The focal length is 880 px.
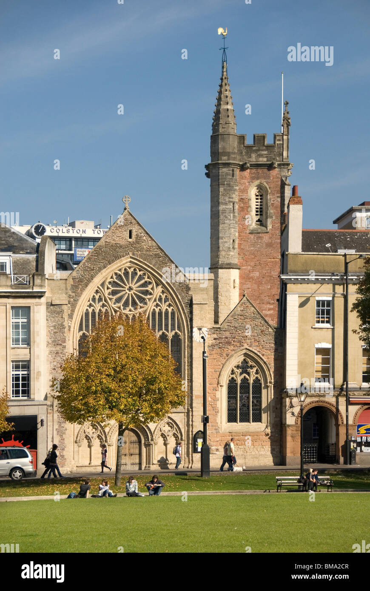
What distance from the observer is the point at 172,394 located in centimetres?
3809

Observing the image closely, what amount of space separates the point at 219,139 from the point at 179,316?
12458 mm

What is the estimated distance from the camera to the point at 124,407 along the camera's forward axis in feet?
120

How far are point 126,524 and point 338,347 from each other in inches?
1025

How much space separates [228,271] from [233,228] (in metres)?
2.67

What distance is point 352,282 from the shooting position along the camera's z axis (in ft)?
153

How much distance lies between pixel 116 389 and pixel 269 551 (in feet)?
62.5

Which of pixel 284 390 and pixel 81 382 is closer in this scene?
pixel 81 382

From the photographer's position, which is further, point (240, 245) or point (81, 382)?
point (240, 245)

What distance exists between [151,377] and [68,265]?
111 feet

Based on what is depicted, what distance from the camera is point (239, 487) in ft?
118

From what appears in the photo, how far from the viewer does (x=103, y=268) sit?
47156 millimetres

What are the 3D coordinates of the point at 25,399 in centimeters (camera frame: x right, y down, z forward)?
(-820, 532, 4525)

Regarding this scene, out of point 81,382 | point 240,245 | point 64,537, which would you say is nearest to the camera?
point 64,537

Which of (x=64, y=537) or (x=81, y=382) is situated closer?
(x=64, y=537)

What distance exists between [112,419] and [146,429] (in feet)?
28.6

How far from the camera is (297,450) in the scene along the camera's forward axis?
152 feet

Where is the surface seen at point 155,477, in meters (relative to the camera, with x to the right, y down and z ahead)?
(-1.09, 6.83, 33.09)

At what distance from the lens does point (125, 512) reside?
82.8 feet

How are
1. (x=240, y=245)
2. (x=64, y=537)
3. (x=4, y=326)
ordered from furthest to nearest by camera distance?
(x=240, y=245)
(x=4, y=326)
(x=64, y=537)

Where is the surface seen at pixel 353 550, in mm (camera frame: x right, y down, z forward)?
(3527, 5333, 18422)

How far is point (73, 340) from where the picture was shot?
46438 millimetres

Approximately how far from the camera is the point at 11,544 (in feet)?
63.0
